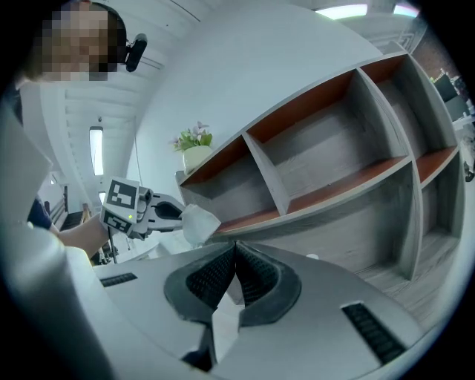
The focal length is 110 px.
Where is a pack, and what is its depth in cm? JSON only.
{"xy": [198, 223], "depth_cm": 22.7}
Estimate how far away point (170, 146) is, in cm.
65.8
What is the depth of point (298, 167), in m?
0.31
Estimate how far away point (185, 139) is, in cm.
34.3
